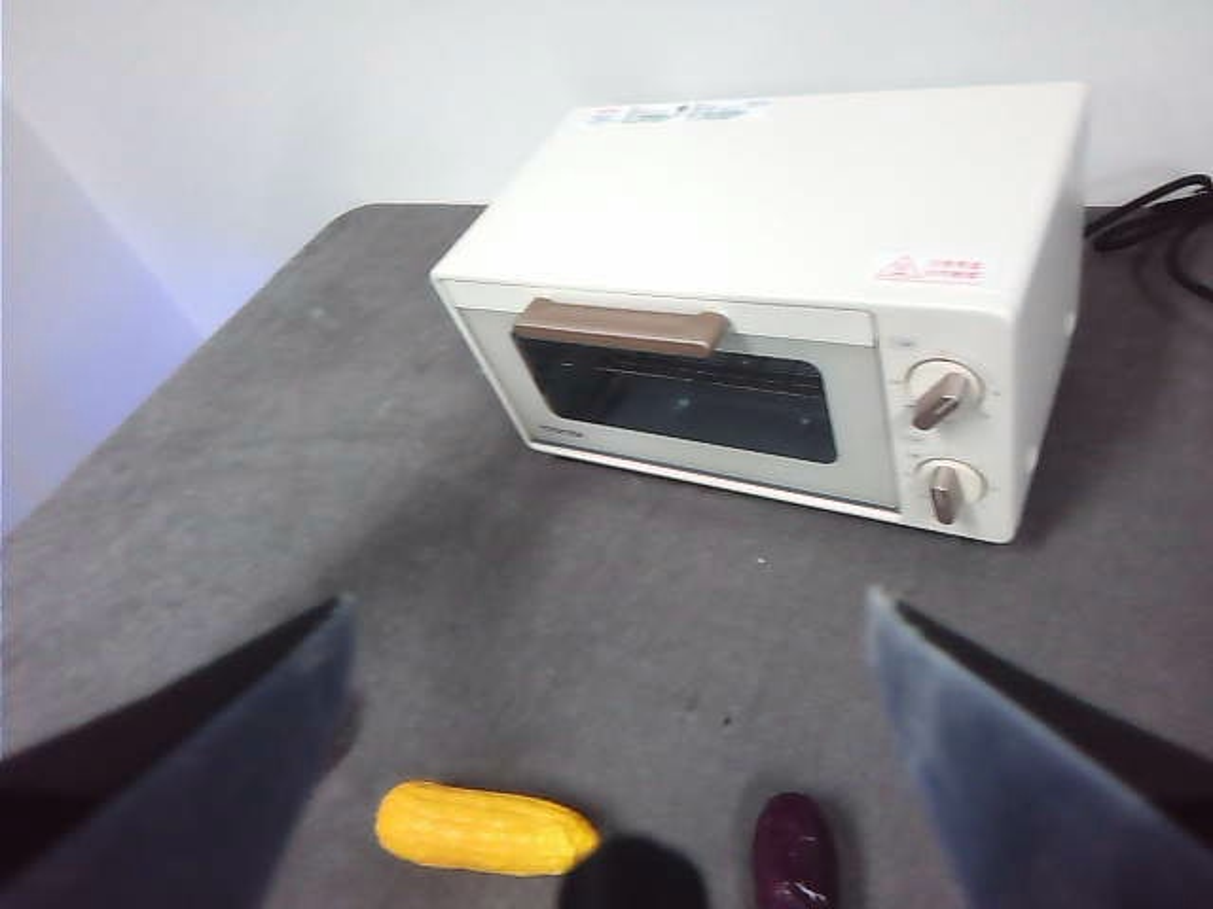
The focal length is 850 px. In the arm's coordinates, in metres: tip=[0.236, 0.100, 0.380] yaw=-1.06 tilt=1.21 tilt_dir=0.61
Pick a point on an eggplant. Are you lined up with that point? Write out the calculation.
Eggplant: pixel (796, 853)
Going straight down, the gripper lands: below the image
Offset right in the image ≈ 0.012 m
Offset up in the image ≈ 0.093 m
Image right, in the arm's axes = (cos(yaw), sin(yaw)) = (cos(-1.06), sin(-1.06)) = (0.489, -0.872)
Image up, in the arm's axes = (-sin(yaw), cos(yaw)) = (0.872, 0.489)
Move = offset right × image right + offset up × image up = 0.012 × (0.489, -0.872) + 0.093 × (0.872, 0.489) = (0.087, 0.035) m
Target = tip + move = (0.236, 0.100) + (0.087, 0.035) = (0.323, 0.135) m
Distance to move = √(0.087² + 0.035²) = 0.094 m
Lined up (within 0.02 m)? 0.094 ≥ 0.02, so no
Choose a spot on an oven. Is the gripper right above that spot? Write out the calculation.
Oven: pixel (778, 303)
Going straight down, the gripper lands: below the image
Offset right in the image ≈ 0.048 m
Offset up in the image ≈ 0.296 m
Image right, in the arm's axes = (cos(yaw), sin(yaw)) = (cos(-1.06), sin(-1.06)) = (0.489, -0.872)
Image up, in the arm's axes = (-sin(yaw), cos(yaw)) = (0.872, 0.489)
Move = offset right × image right + offset up × image up = 0.048 × (0.489, -0.872) + 0.296 × (0.872, 0.489) = (0.282, 0.103) m
Target = tip + move = (0.236, 0.100) + (0.282, 0.103) = (0.518, 0.203) m
Distance to move = √(0.282² + 0.103²) = 0.300 m
Lined up (within 0.02 m)? 0.300 ≥ 0.02, so no
